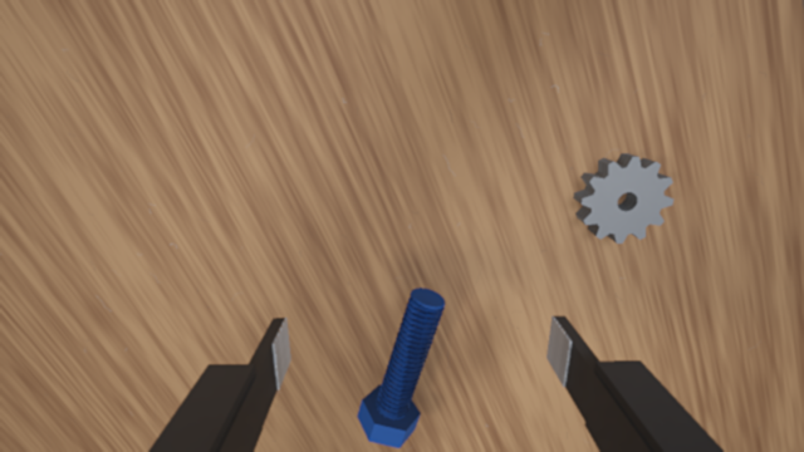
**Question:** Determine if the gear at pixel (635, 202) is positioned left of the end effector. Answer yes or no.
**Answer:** No.

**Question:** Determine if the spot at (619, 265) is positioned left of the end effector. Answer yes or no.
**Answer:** No.

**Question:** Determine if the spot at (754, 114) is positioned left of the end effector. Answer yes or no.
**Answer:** No.

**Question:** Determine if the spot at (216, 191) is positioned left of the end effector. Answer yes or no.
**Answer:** Yes.

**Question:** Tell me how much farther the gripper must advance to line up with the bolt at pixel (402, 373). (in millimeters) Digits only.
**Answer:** 39

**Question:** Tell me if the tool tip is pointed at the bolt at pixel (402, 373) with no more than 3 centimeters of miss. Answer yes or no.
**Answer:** No.

